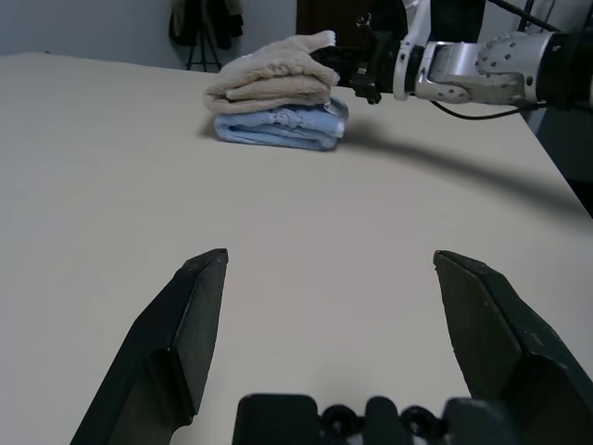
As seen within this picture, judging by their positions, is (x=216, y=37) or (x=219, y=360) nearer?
(x=219, y=360)

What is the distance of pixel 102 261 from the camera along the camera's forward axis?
0.267m

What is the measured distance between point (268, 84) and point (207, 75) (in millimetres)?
441

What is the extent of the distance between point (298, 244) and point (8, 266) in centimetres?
21.0

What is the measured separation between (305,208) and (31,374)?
9.15 inches

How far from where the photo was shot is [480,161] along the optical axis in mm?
455

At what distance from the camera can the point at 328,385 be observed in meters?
0.191

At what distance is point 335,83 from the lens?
0.433m

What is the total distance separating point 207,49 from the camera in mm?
2378

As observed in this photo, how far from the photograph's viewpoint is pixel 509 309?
0.275 ft

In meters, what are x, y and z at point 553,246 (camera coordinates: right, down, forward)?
(0.218, 0.017, 0.308)

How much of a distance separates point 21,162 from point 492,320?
483 millimetres

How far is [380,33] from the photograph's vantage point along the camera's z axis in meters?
0.391

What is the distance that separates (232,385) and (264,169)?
0.880ft

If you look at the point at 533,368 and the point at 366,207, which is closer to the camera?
the point at 533,368

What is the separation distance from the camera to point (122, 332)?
21.4 centimetres

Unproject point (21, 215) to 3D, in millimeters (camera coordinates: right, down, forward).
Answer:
(-239, -9, 315)

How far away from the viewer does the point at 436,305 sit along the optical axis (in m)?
0.245

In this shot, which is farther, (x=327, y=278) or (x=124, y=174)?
(x=124, y=174)

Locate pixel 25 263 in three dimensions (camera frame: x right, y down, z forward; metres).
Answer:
(-0.196, 0.027, 0.262)

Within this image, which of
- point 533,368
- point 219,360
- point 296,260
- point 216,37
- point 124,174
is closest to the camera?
point 533,368

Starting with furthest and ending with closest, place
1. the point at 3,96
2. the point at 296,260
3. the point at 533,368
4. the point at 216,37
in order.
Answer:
the point at 216,37 > the point at 3,96 > the point at 296,260 > the point at 533,368

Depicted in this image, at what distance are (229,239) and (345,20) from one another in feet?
6.745
